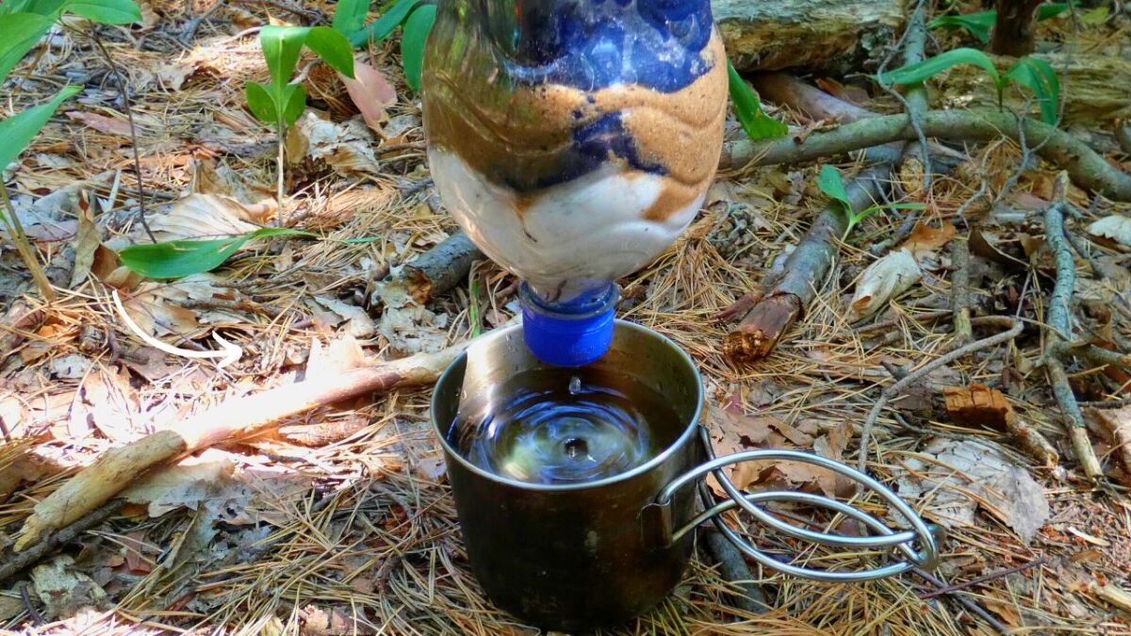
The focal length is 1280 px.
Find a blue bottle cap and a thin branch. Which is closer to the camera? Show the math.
Blue bottle cap: at (569, 326), depth ≈ 41.4 cm
Thin branch: at (1056, 338), depth ≈ 57.2 cm
Comparison: 41.4 < 57.2
Answer: blue bottle cap
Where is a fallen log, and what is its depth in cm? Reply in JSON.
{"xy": [215, 432], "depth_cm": 51.2}
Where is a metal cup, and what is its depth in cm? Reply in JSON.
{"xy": [622, 511], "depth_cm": 42.2}
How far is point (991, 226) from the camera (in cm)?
66.7
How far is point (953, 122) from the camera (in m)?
0.714
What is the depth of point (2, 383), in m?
0.548
